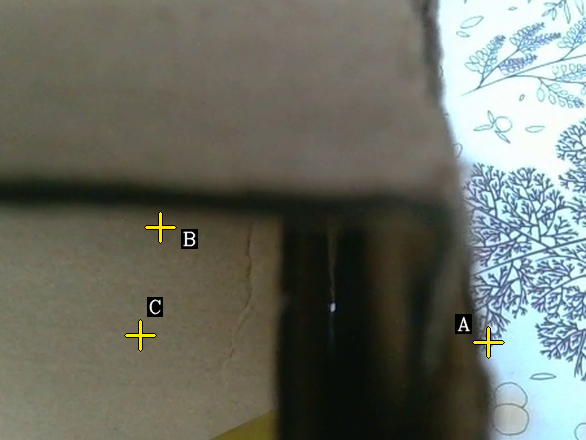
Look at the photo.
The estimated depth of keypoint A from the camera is 5.8 inches.
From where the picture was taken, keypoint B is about 5.8 inches away.
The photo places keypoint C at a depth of 5.9 inches.
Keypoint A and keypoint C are 4.1 inches apart.
